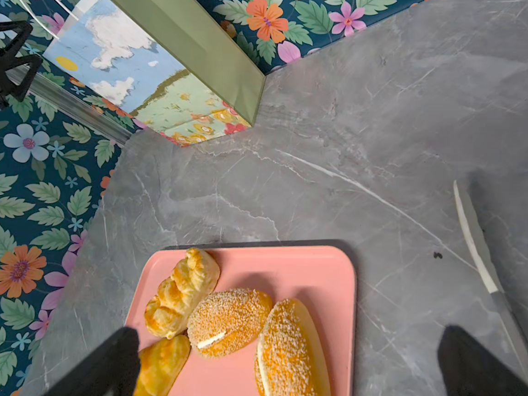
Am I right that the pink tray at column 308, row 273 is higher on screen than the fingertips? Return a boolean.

true

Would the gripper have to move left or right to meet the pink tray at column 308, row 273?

right

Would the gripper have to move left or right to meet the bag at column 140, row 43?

left

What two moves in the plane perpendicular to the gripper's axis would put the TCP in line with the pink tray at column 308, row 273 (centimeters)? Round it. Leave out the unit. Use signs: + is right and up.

3, -17

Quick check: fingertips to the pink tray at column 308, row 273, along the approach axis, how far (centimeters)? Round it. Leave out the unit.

20

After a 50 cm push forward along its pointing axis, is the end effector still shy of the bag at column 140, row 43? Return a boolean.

false

